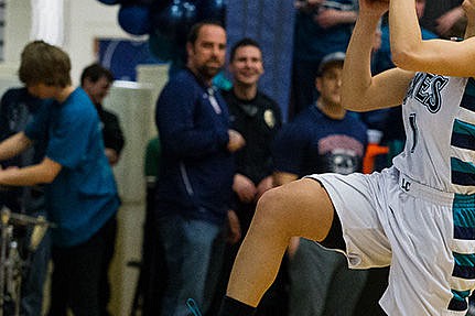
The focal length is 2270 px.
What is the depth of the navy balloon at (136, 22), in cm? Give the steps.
Opposite edges: (117, 20), (150, 20)
Actual span ~ 23.4 cm
Apparent span = 150 - 117 = 33 px
Distance = focal length * actual span / apparent span = 2270 * 23.4 / 33 = 1609.6 cm
